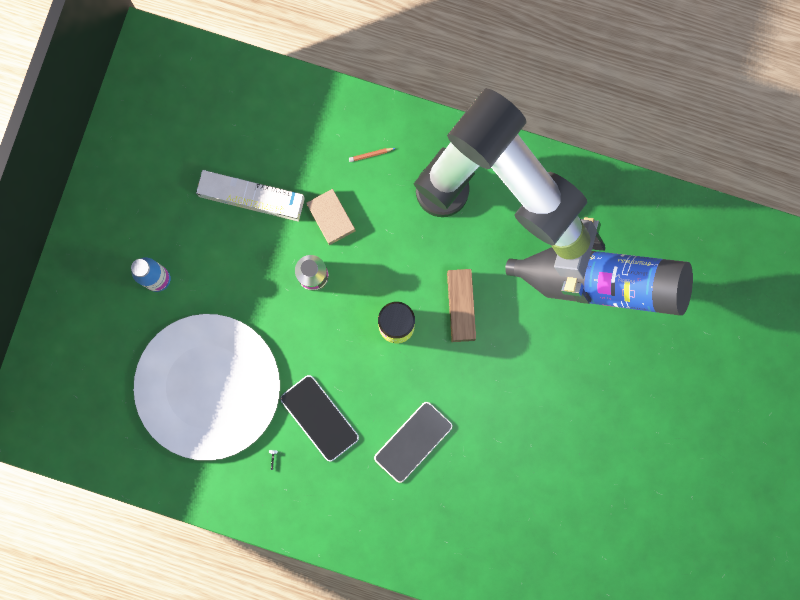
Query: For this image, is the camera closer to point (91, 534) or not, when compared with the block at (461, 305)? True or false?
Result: False.
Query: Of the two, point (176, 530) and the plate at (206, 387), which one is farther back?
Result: Point (176, 530).
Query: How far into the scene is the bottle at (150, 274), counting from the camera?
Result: 7.3 ft.
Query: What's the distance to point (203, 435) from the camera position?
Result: 7.6 ft.
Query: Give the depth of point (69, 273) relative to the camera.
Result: 7.7 ft.
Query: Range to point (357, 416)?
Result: 7.6 ft.
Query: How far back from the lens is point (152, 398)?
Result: 7.6 ft.
